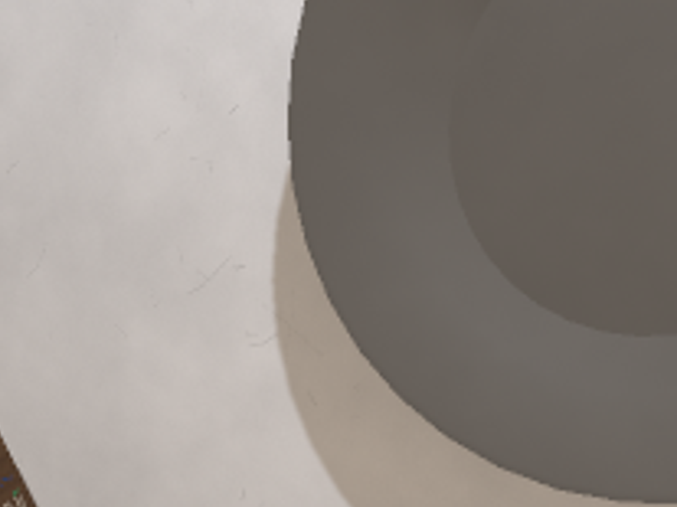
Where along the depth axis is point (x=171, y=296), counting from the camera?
32.0 cm.

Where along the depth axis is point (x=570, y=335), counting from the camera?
23.9 cm.

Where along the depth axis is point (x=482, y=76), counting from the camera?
25.8 cm.

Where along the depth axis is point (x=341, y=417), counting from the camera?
28.4 cm.

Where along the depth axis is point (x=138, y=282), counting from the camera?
32.7 cm.

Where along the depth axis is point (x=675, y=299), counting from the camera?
22.5 cm.

